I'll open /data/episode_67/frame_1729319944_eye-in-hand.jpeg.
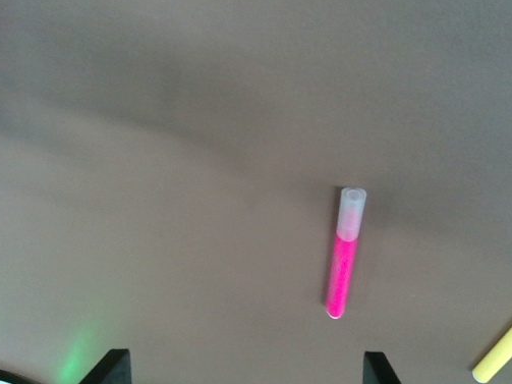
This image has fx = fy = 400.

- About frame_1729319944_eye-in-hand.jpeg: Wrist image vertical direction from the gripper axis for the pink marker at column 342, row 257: up
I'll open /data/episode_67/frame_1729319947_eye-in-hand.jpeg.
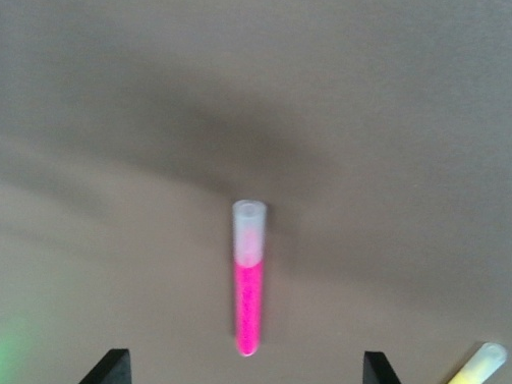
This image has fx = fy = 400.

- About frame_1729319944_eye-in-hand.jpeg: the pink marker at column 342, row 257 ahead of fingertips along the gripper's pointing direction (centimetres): 12
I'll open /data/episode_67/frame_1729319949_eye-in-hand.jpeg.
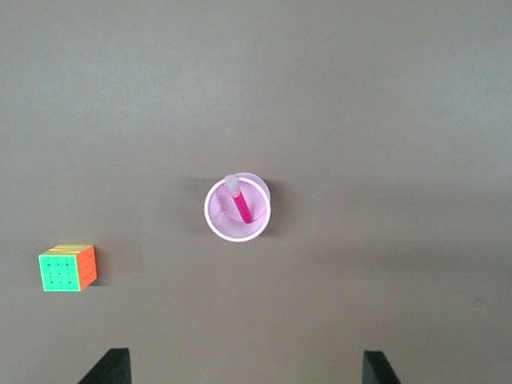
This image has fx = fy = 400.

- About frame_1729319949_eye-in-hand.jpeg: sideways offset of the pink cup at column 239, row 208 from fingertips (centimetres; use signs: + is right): -4
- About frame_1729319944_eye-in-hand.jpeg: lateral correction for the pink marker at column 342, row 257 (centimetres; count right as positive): 6
